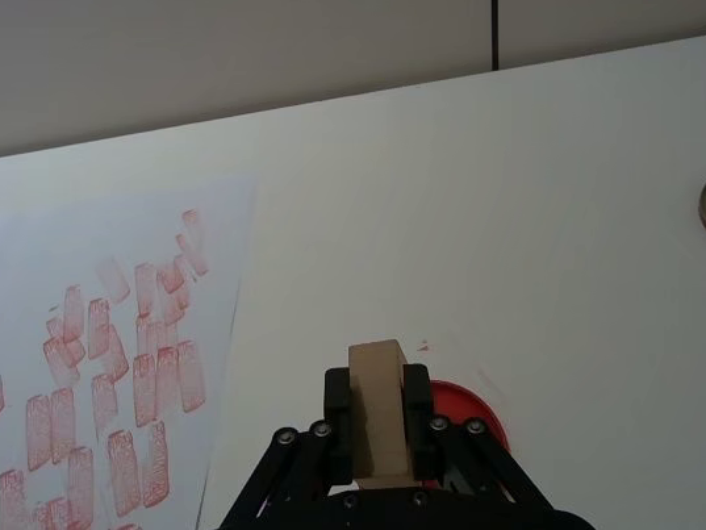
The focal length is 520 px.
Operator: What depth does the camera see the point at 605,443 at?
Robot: 21 cm
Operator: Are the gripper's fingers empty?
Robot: No, they are not.
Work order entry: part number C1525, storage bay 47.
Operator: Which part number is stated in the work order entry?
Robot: The stated part number is C1525.
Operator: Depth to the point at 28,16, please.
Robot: 34 cm
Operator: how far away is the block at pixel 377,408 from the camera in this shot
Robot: 16 cm
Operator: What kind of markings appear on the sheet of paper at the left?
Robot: The paper bears many reddish, roughly rectangular stamped marks.
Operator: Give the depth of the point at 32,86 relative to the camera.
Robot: 38 cm
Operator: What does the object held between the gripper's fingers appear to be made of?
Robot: It appears to be made of wood.
